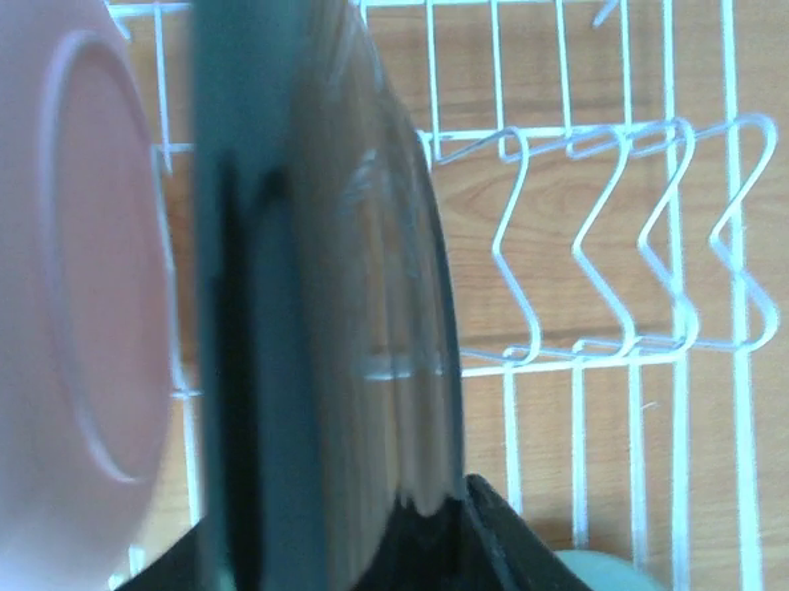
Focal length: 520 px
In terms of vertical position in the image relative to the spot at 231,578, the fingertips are further up.
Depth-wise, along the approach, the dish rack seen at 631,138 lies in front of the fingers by 202 millimetres.
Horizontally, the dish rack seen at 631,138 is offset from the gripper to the right.
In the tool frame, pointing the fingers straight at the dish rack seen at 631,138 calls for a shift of 130 millimetres to the right and 32 millimetres up.
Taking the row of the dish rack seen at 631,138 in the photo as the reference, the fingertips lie below it.
